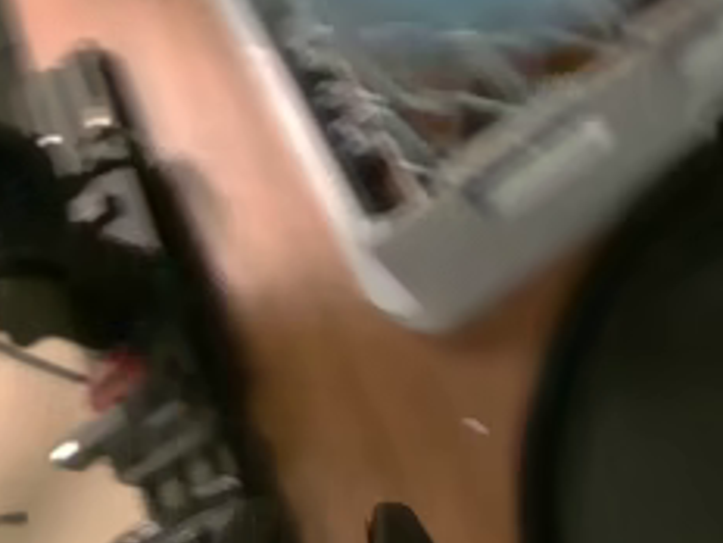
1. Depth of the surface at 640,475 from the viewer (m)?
The surface at 640,475 sits about 0.446 m away.
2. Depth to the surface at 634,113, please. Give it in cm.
About 42.1 cm from the camera.
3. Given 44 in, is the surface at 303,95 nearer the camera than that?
Yep
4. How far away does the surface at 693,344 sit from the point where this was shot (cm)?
45.1 cm from the camera.
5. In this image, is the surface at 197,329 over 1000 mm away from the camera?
Nope
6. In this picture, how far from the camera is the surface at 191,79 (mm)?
The depth is 636 mm.
